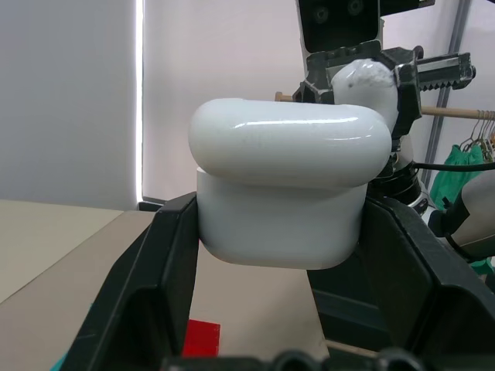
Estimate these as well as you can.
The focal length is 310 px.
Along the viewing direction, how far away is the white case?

7.7 centimeters.

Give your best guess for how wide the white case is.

4.8 centimeters.

